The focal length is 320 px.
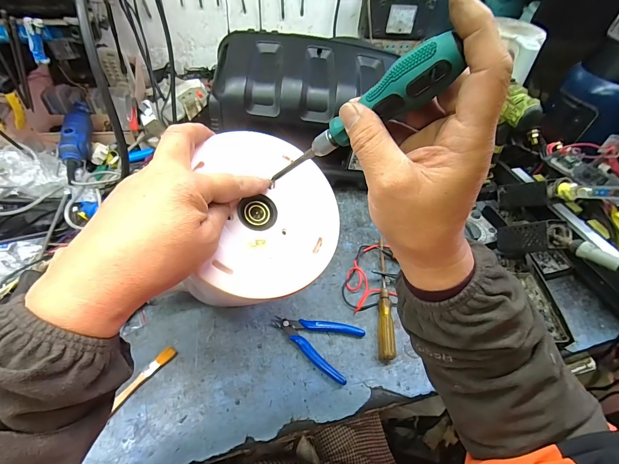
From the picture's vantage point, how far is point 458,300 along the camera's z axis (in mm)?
235

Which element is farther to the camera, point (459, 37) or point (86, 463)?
point (86, 463)

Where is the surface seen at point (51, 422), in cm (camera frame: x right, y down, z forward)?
(-13.3, 9.8, 16.7)

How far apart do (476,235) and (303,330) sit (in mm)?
336

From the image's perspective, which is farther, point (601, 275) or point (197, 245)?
point (601, 275)

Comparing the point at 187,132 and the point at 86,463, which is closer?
the point at 187,132

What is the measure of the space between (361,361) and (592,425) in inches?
9.29

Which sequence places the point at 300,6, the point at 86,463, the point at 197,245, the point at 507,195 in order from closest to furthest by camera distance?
1. the point at 197,245
2. the point at 86,463
3. the point at 507,195
4. the point at 300,6

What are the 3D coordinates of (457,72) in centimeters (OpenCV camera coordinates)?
(8.5, -9.1, 18.6)

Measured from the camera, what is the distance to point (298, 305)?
19.22 inches

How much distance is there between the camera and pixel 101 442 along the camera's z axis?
0.35 metres

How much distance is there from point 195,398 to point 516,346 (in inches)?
13.69

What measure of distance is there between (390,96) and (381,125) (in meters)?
0.02

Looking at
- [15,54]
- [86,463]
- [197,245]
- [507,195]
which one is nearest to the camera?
[197,245]

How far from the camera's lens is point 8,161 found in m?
0.53

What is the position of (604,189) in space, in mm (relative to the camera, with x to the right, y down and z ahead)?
(419, -60, 459)

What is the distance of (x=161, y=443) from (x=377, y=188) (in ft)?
1.20

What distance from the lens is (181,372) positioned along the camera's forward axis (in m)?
0.41

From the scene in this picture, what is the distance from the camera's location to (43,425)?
16.4 cm

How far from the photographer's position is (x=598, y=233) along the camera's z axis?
55.4 centimetres

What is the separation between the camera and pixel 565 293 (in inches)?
21.42

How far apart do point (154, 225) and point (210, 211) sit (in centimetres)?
5.0

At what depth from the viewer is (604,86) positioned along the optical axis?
666 mm
